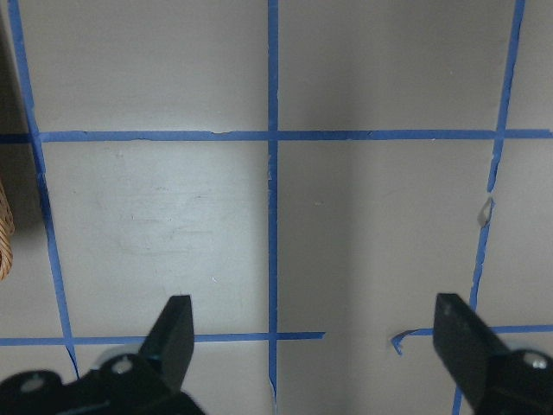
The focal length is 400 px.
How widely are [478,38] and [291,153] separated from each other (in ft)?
0.706

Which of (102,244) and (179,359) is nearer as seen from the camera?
(179,359)

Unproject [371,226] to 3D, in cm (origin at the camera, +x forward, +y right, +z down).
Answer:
(44.9, 9.7, 2.2)

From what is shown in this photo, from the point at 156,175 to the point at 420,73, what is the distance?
28.7cm

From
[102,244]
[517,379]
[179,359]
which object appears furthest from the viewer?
[102,244]

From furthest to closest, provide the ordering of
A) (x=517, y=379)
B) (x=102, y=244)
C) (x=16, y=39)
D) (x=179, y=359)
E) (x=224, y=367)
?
(x=224, y=367) → (x=102, y=244) → (x=16, y=39) → (x=179, y=359) → (x=517, y=379)

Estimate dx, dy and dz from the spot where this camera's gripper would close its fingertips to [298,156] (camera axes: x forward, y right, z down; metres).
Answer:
(0.263, 0.004, -0.091)

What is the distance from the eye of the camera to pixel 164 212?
43.3 centimetres

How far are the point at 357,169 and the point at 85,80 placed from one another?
0.932ft

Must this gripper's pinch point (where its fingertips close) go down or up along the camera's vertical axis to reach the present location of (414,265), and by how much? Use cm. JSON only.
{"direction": "down", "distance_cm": 3.0}

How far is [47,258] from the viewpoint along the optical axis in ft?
1.448

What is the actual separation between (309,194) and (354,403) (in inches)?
11.32

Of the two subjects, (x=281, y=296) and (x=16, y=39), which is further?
(x=281, y=296)

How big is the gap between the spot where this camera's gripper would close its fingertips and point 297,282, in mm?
309

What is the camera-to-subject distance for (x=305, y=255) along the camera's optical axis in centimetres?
45.5

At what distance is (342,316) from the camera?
0.481 meters

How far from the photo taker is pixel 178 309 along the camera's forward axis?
0.427 ft

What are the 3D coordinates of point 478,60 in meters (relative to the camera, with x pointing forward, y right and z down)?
(0.402, 0.194, -0.145)

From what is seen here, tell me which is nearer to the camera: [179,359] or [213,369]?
[179,359]

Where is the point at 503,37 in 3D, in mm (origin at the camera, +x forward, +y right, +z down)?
(397, 217, -166)

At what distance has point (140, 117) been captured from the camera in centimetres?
40.2

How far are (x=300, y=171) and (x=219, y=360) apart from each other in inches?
9.89

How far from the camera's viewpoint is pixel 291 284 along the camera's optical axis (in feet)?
1.527

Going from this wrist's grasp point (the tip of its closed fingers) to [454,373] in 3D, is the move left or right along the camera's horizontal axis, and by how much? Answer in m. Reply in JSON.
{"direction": "right", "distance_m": 0.042}

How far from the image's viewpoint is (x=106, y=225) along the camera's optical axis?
1.423ft

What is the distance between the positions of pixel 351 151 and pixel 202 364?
30.9 cm

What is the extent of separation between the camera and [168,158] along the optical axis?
0.416 meters
